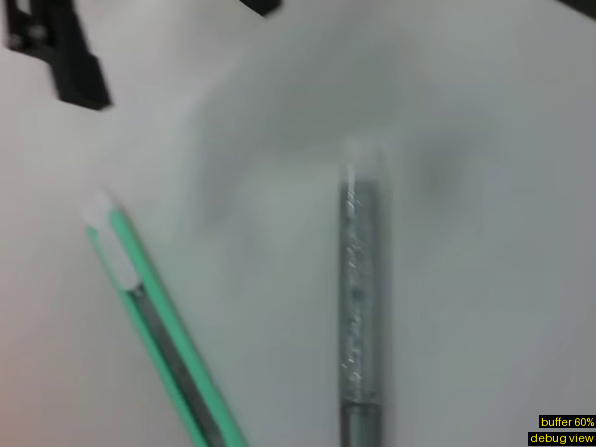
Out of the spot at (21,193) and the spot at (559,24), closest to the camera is the spot at (559,24).
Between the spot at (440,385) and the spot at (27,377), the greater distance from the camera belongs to the spot at (27,377).
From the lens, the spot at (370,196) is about 251 mm away.
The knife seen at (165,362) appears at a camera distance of 256 mm.
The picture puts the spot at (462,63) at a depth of 267 mm.
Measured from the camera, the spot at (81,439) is 263 mm away.
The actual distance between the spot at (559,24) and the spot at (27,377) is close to 244 mm.
